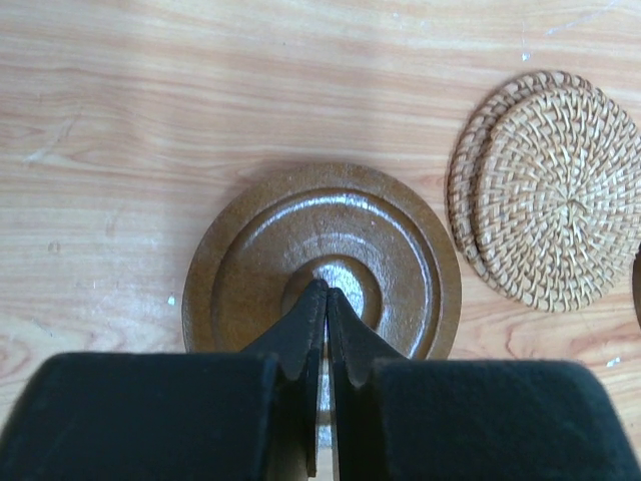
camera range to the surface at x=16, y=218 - 12.5 centimeters
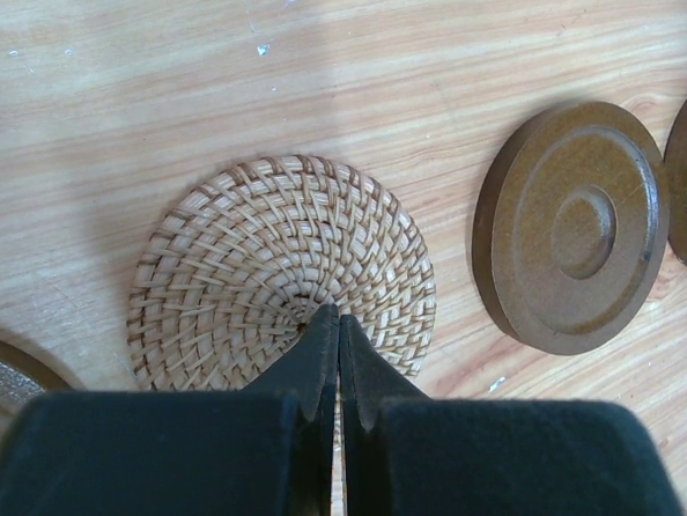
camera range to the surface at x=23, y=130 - 11.6 centimeters
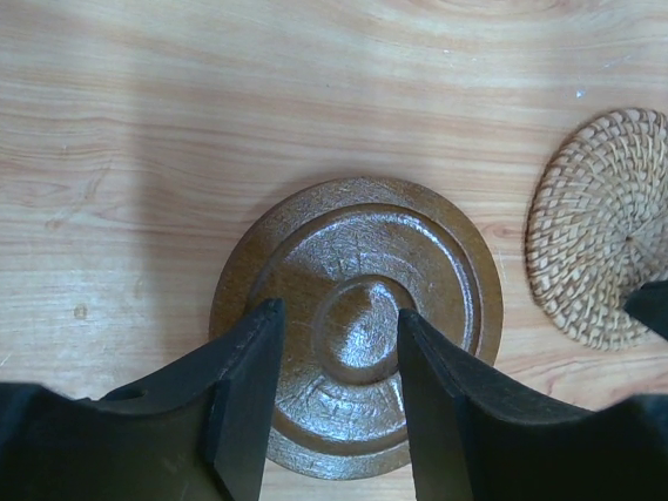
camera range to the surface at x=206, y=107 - 14.5 centimeters
